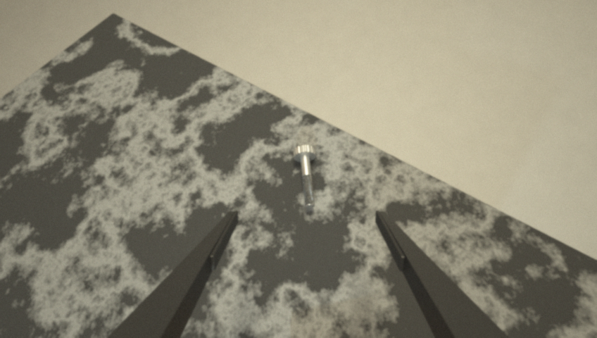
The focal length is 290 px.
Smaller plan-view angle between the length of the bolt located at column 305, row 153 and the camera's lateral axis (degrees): 85
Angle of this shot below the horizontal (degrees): 62
